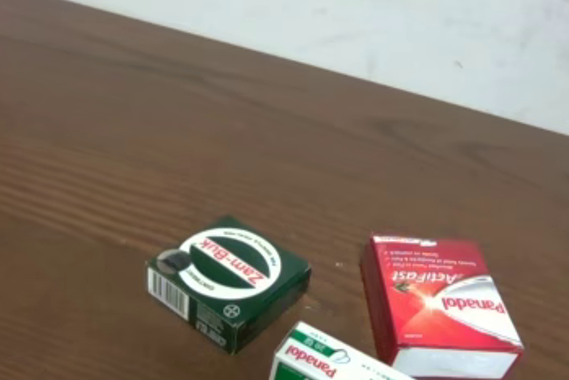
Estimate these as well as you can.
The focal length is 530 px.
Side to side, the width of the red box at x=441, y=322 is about 7.7 centimetres.
